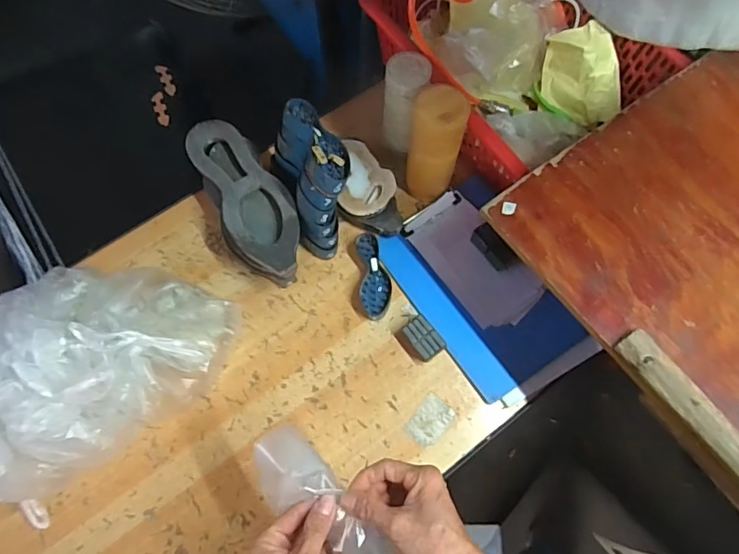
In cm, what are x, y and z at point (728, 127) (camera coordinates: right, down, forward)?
(46.8, -19.5, 64.4)

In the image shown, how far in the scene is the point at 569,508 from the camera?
51.81 inches

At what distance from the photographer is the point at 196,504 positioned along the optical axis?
69.1 cm

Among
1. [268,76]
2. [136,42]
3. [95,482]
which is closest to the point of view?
[95,482]

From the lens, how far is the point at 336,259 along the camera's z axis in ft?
2.682

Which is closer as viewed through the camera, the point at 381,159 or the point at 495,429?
the point at 495,429

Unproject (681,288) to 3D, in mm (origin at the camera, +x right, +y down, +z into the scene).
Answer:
(358, 14, 566)

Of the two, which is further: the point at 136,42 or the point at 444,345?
the point at 136,42

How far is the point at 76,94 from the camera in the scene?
1.529m

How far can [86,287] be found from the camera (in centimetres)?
71.6

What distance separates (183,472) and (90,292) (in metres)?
0.288

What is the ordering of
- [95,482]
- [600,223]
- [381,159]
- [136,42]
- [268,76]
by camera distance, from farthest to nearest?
[268,76] → [136,42] → [381,159] → [95,482] → [600,223]

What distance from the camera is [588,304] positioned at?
1.832 ft

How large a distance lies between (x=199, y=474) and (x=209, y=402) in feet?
0.327

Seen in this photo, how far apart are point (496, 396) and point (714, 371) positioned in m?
0.280

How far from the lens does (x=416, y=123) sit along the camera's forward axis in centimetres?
69.9

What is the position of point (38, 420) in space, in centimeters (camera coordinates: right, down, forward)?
(-39.5, 17.2, 59.5)

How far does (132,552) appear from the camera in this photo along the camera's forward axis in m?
0.670

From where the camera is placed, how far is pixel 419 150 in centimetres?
74.3

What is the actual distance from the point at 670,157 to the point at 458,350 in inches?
15.15

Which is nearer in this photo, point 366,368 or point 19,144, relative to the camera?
point 366,368

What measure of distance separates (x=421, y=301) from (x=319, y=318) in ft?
0.541

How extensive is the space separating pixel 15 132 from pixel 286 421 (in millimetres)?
1384
